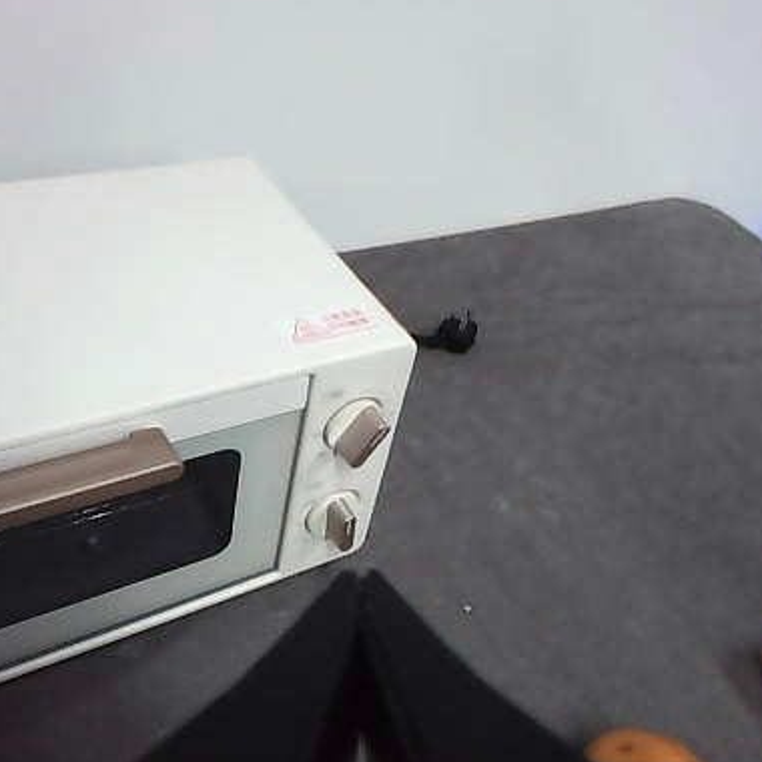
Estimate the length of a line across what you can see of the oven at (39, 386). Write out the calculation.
Real size ≈ 26.7 cm
Endpoints: (17, 184), (69, 656)
Apparent size = √((69 - 17)² + (656 - 184)²) = 475 px
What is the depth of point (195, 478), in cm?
46.6
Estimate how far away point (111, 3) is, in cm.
65.1
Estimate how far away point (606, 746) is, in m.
0.504
